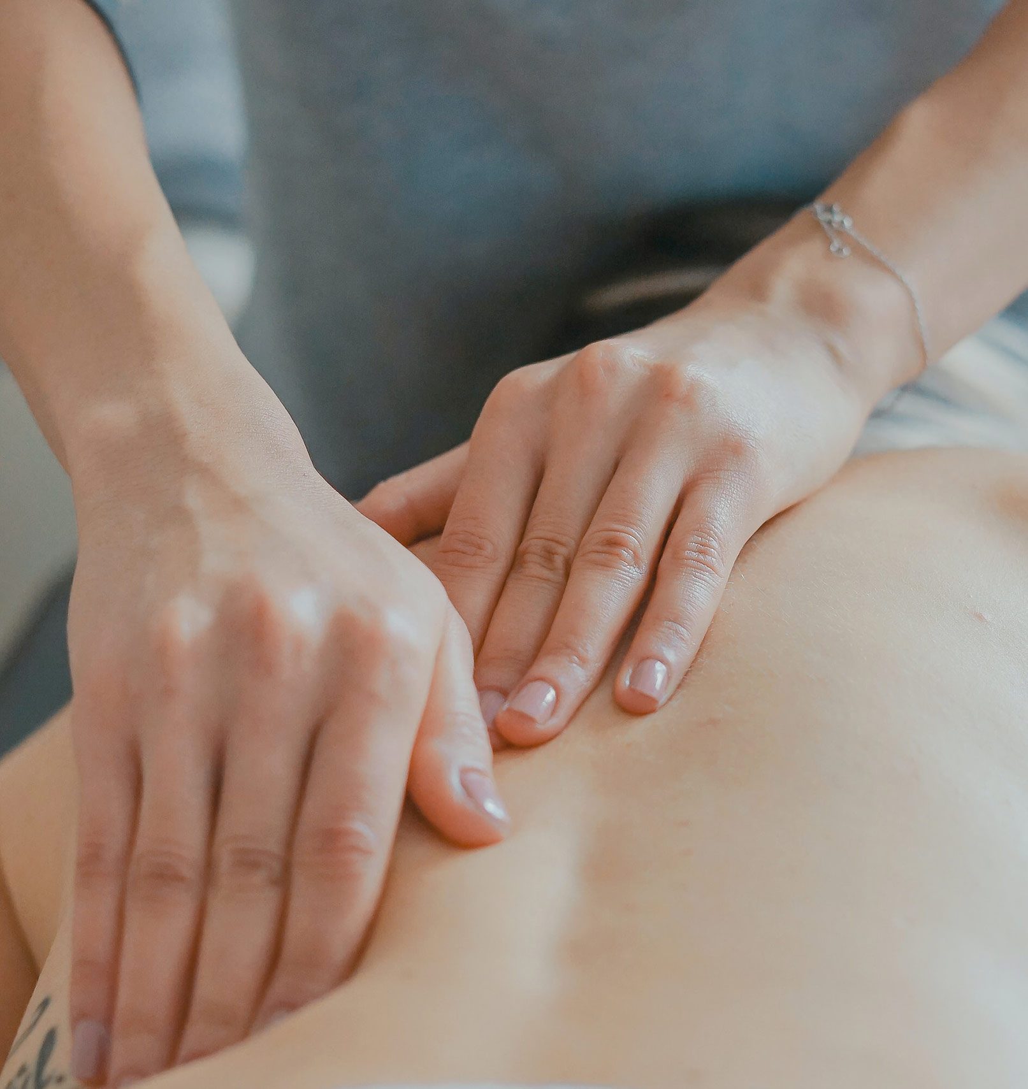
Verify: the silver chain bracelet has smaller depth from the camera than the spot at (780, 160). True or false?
true
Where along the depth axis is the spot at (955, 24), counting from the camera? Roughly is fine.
roughly 20 inches
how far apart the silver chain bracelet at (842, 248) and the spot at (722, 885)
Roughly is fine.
roughly 9 inches
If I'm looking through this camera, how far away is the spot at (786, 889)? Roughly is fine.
roughly 11 inches
